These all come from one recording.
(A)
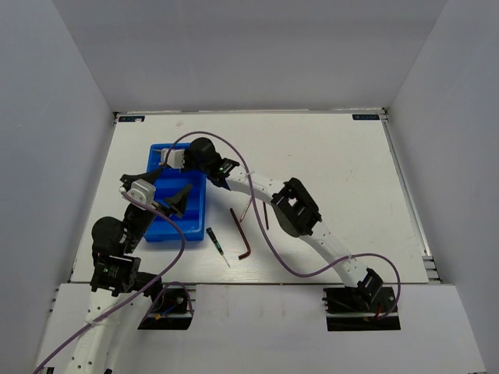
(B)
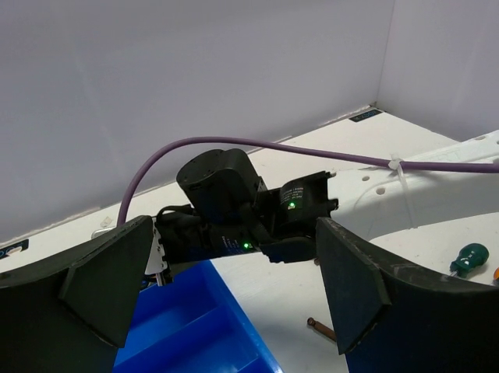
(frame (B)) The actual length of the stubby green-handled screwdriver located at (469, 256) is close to 6.3 centimetres.
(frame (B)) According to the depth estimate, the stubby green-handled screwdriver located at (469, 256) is 46.0 centimetres from the camera.
